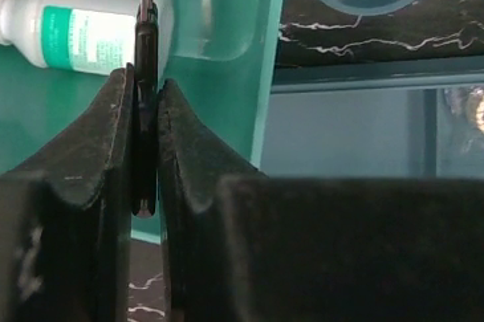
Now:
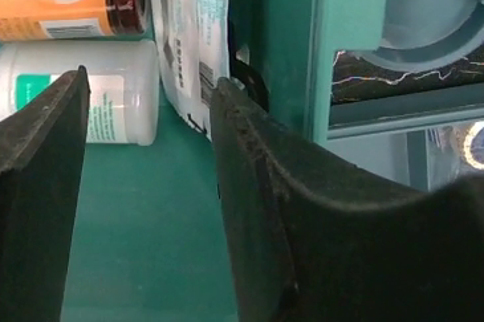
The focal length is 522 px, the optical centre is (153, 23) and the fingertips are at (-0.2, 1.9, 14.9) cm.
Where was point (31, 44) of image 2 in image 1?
out of view
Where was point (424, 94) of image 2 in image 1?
[442, 60]
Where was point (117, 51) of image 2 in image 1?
out of view
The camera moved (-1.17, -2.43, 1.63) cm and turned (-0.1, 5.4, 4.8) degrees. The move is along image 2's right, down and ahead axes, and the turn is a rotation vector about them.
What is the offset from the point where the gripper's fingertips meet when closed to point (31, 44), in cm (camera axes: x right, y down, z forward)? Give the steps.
Match in image 1: out of view, so can't triangulate
Depth ≈ 21.6 cm
Right of the camera = (x − centre x) × depth ÷ focal length = (31 − 153) × 21.6 ÷ 522 = -5.0 cm
Down from the camera = (y − centre y) × depth ÷ focal length = (44 − 23) × 21.6 ÷ 522 = 0.9 cm
Offset = (right, down, depth) − fingertips = (-5.0, 0.9, 21.6) − (-0.2, 1.9, 14.9) = (-4.8, -1.0, 6.7) cm
Between the fingers? no
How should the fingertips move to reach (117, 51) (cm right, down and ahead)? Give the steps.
Match in image 1: out of view, so can't triangulate
Depth ≈ 21.2 cm
Right of the camera = (x − centre x) × depth ÷ focal length = (117 − 153) × 21.2 ÷ 522 = -1.5 cm
Down from the camera = (y − centre y) × depth ÷ focal length = (51 − 23) × 21.2 ÷ 522 = 1.1 cm
Offset = (right, down, depth) − fingertips = (-1.5, 1.1, 21.2) − (-0.2, 1.9, 14.9) = (-1.3, -0.8, 6.3) cm
Between the fingers? no
